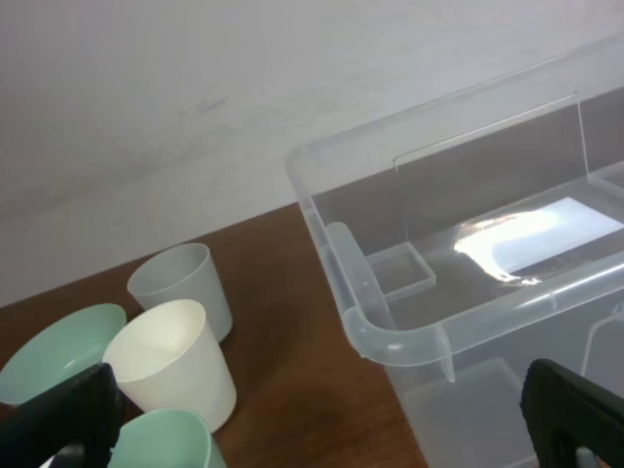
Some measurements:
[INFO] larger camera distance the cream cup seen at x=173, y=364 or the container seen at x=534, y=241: The container
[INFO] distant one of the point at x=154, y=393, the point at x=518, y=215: The point at x=518, y=215
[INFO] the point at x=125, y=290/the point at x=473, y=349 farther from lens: The point at x=125, y=290
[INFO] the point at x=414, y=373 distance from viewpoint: 161 mm
